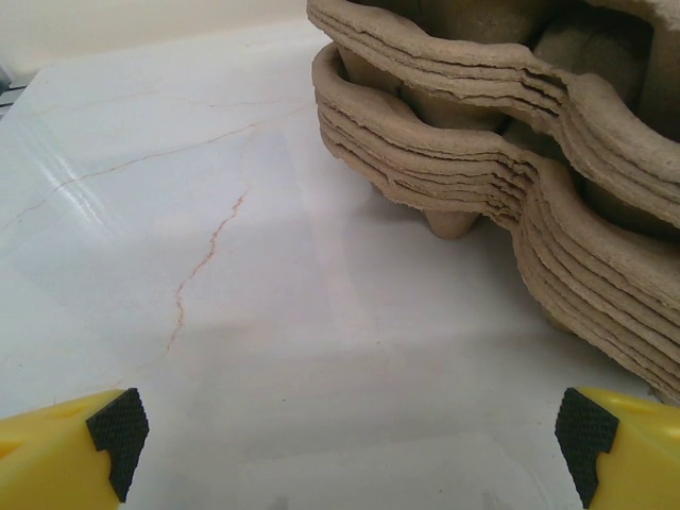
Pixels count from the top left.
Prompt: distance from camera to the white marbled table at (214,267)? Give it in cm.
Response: Approximately 20.3 centimeters

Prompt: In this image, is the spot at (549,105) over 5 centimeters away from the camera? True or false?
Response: True

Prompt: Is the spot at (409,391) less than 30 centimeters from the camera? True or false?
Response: True

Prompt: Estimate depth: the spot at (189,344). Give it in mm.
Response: Approximately 178 millimeters

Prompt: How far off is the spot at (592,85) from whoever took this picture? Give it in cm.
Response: Approximately 9.6 centimeters

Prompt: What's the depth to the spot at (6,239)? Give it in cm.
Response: Approximately 23.6 centimeters

